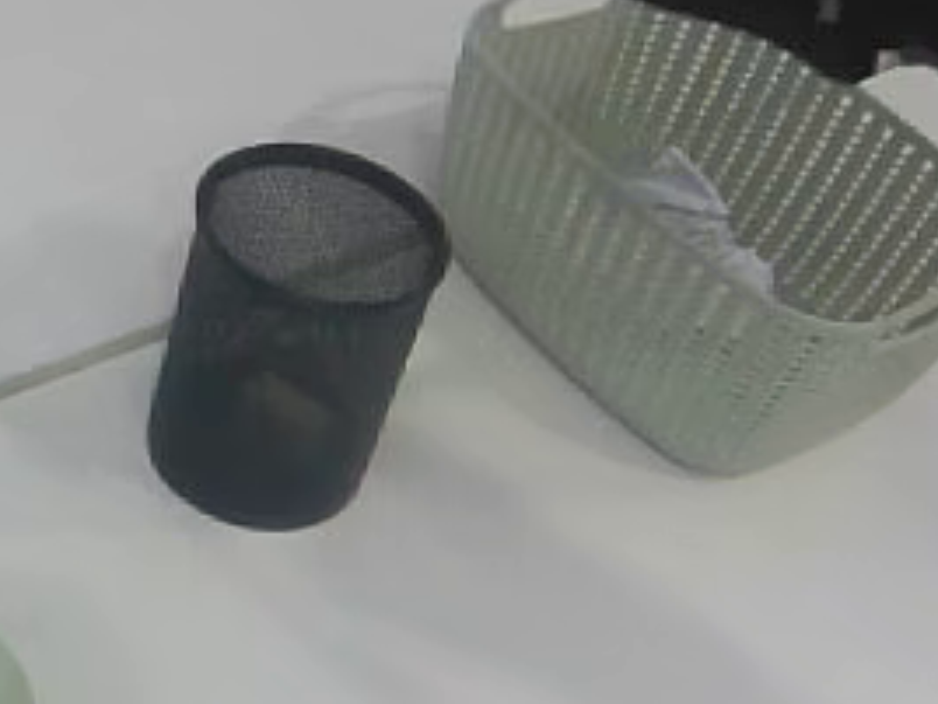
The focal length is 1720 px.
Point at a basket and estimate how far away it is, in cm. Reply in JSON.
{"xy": [880, 239], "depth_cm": 70.4}
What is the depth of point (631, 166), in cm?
76.1
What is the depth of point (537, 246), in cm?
66.4
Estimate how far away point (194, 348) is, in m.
0.552
